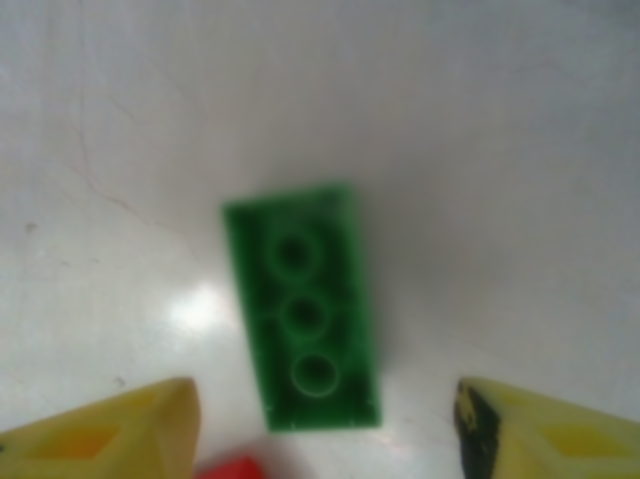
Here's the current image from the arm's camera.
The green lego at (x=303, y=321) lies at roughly 11.1 cm from the camera.
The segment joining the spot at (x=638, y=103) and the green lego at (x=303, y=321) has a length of 10.2 cm.
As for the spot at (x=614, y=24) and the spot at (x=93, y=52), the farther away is the spot at (x=93, y=52).
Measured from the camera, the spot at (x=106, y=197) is 13.2 cm away.
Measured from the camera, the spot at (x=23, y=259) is 14.1 cm away.
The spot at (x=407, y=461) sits 13.3 cm from the camera.
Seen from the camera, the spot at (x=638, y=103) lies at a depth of 10.4 cm.
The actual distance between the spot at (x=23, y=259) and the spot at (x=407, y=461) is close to 14.6 cm.
